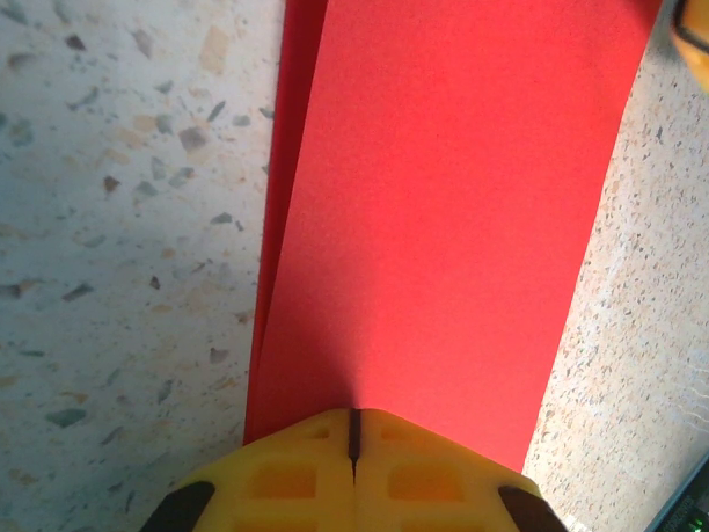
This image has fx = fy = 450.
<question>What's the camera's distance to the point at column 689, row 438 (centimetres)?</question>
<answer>32.4 cm</answer>
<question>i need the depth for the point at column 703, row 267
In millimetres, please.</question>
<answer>220 mm</answer>
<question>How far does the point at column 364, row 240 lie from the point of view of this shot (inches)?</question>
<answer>3.1 in</answer>
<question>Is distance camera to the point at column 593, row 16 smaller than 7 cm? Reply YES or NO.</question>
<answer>NO</answer>
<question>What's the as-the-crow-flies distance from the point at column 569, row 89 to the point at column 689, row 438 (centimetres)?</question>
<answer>33.6 cm</answer>
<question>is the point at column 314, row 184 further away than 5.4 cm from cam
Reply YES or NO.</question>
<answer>YES</answer>
